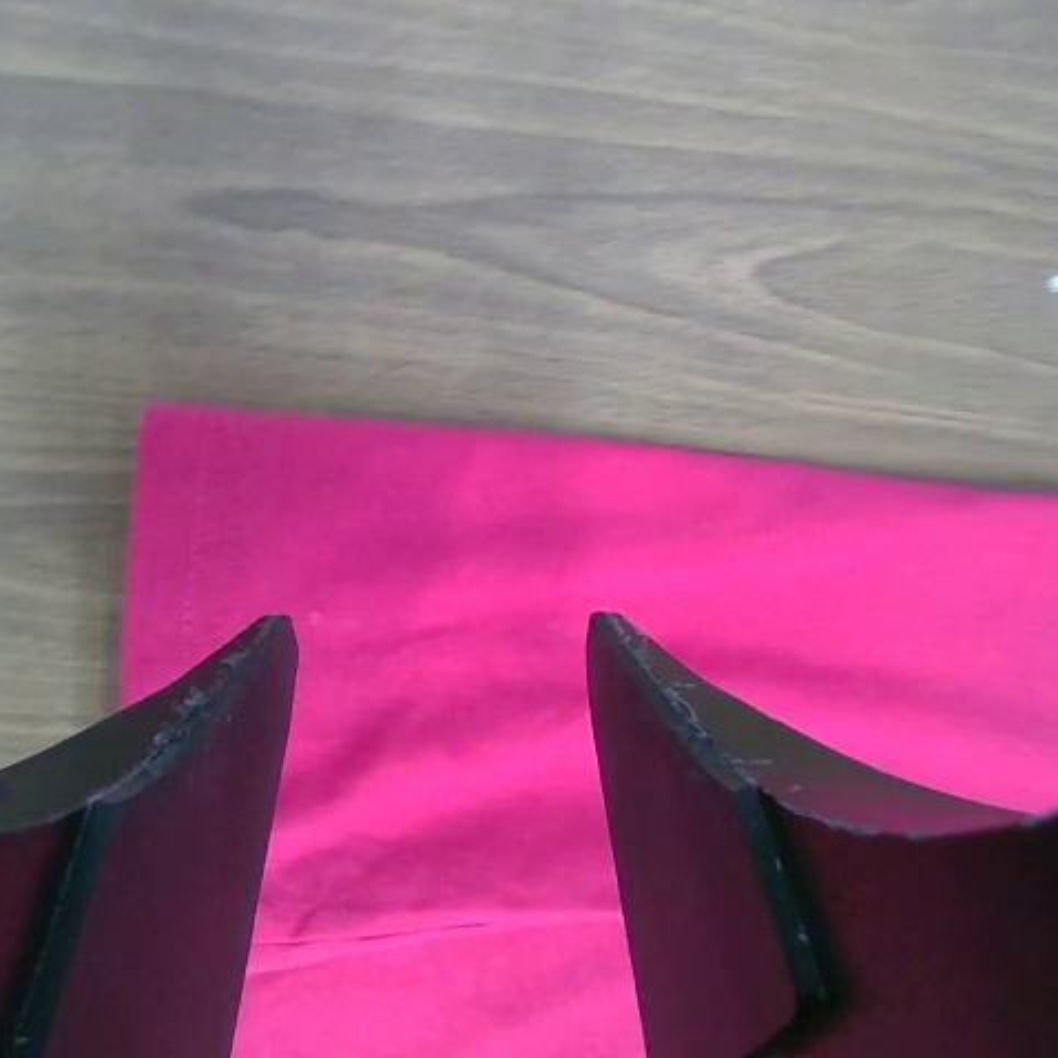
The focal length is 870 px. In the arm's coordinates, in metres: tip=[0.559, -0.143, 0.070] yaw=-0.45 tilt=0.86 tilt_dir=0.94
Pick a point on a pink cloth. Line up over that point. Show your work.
Pink cloth: at (950, 631)
Going straight down, the gripper lands at: (394, 603)
Error right in the picture: about 0.149 m
Error up in the picture: about -0.011 m
Picture right, in the arm's axes = (cos(yaw), sin(yaw)) = (cos(-0.45), sin(-0.45)) = (0.900, -0.435)
Picture up, in the arm's axes = (-sin(yaw), cos(yaw)) = (0.435, 0.900)
Move = error right * picture right + error up * picture up = 0.149 * (0.900, -0.435) + (-0.011) * (0.435, 0.900) = (0.129, -0.075) m
Target = tip + move = (0.559, -0.143) + (0.129, -0.075) = (0.688, -0.218) m
Length of the move = sqrt(0.129^2 + (-0.075)^2) = 0.149 m
Already lined up (within 0.02 m)? 0.149 >= 0.02, so no
